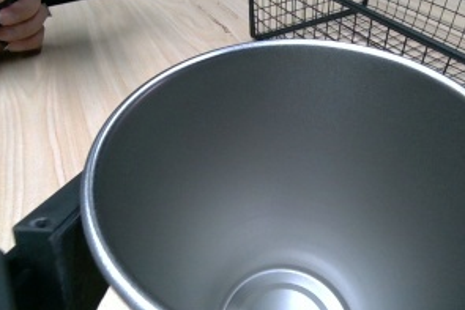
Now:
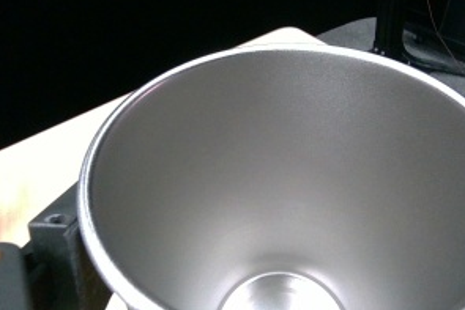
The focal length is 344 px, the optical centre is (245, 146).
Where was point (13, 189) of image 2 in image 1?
[119, 17]
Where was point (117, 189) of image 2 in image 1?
on the gripper
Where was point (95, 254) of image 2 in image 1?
on the gripper
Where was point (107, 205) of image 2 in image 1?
on the gripper
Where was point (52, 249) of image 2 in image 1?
on the gripper
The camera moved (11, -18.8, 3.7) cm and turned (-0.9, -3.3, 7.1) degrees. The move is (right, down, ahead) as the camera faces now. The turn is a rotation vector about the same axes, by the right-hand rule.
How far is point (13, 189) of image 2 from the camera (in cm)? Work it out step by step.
Match in image 1: (119, 17)
Lens distortion: small
Corrected for the turn = (119, 17) rotated by (0.9, 3.3, -7.1) degrees = (125, 29)
Parallax in y = 29 - 189 = -160 px
Pixels from centre = 29 - 146 = -117 px
Depth = (focal length * move down - pixels from centre * move ahead) / parallax = (344 * (-18.8) - (-117) * 3.7) / (-160) = (-6467.2 - (-432.9)) / (-160) = -6034.3 / (-160) = 37.7 cm
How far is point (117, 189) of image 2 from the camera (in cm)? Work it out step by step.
Match in image 1: it moves with the camera, so can't triangulate
Depth: about 7.4 cm
